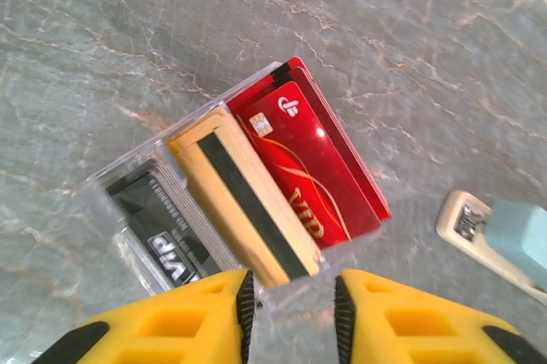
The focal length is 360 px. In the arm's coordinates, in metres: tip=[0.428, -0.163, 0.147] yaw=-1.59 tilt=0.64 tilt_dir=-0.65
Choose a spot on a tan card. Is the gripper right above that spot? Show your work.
Tan card: pixel (242, 199)
Spot straight below the gripper: (223, 233)
Gap right in the picture ~ 0.009 m
Gap up in the picture ~ 0.017 m
Picture right, in the arm's axes = (cos(yaw), sin(yaw)) = (cos(-1.59), sin(-1.59)) = (-0.019, -1.000)
Picture up, in the arm's axes = (-sin(yaw), cos(yaw)) = (1.000, -0.019)
Move = gap right * picture right + gap up * picture up = 0.009 * (-0.019, -1.000) + 0.017 * (1.000, -0.019) = (0.017, -0.009) m
New position = tip + move = (0.428, -0.163) + (0.017, -0.009) = (0.445, -0.172) m
Length of the move = sqrt(0.017**2 + (-0.009)**2) = 0.019 m
Lined up (within 0.02 m)? 0.019 < 0.02, so yes
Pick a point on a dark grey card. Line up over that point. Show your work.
Dark grey card: pixel (166, 230)
Spot straight below the gripper: (223, 233)
Gap right in the picture ~ -0.026 m
Gap up in the picture ~ 0.003 m
Picture right, in the arm's axes = (cos(yaw), sin(yaw)) = (cos(-1.59), sin(-1.59)) = (-0.019, -1.000)
Picture up, in the arm's axes = (-sin(yaw), cos(yaw)) = (1.000, -0.019)
Move = gap right * picture right + gap up * picture up = -0.026 * (-0.019, -1.000) + 0.003 * (1.000, -0.019) = (0.003, 0.026) m
New position = tip + move = (0.428, -0.163) + (0.003, 0.026) = (0.431, -0.137) m
Length of the move = sqrt(0.003**2 + 0.026**2) = 0.026 m
Lined up to begin with (within 0.02 m)? 0.026 >= 0.02, so no
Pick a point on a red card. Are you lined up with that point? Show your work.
Red card: pixel (307, 162)
Spot straight below the gripper: (223, 233)
Gap right in the picture ~ 0.038 m
Gap up in the picture ~ 0.034 m
Picture right, in the arm's axes = (cos(yaw), sin(yaw)) = (cos(-1.59), sin(-1.59)) = (-0.019, -1.000)
Picture up, in the arm's axes = (-sin(yaw), cos(yaw)) = (1.000, -0.019)
Move = gap right * picture right + gap up * picture up = 0.038 * (-0.019, -1.000) + 0.034 * (1.000, -0.019) = (0.033, -0.039) m
New position = tip + move = (0.428, -0.163) + (0.033, -0.039) = (0.461, -0.202) m
Length of the move = sqrt(0.033**2 + (-0.039)**2) = 0.051 m
Lined up (within 0.02 m)? 0.051 >= 0.02, so no
